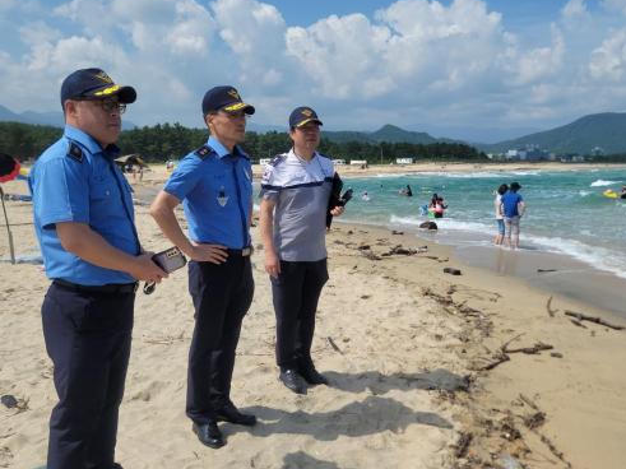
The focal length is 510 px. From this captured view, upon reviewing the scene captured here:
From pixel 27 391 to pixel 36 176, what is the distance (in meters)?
2.90

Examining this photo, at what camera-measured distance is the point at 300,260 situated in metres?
4.17

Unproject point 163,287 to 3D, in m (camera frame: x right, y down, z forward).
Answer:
(-2.36, 0.84, 8.10)

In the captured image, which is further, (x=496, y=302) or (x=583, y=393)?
(x=496, y=302)

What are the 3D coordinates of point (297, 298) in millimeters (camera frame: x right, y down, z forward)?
(-127, 541, 4259)

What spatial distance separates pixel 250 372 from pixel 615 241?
554 inches

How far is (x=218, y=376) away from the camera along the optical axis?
366 cm

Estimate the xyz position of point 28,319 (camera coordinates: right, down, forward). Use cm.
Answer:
(-352, 105, 637)

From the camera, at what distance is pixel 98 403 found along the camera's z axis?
8.01 feet

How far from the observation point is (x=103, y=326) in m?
2.38

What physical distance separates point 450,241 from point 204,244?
1324 centimetres

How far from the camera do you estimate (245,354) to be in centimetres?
522

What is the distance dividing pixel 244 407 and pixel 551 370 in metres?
3.16

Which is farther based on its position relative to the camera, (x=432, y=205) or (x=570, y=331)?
(x=432, y=205)

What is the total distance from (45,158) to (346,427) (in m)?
2.76

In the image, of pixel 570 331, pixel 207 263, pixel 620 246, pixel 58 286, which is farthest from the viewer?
pixel 620 246

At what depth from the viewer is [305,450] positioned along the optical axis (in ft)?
11.4

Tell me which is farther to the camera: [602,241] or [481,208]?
[481,208]

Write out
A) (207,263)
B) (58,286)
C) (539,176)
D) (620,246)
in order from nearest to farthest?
(58,286) → (207,263) → (620,246) → (539,176)

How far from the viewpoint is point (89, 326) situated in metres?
2.32

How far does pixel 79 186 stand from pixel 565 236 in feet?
56.0

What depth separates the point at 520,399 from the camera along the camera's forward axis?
14.5 ft

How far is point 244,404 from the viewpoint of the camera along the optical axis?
413 cm
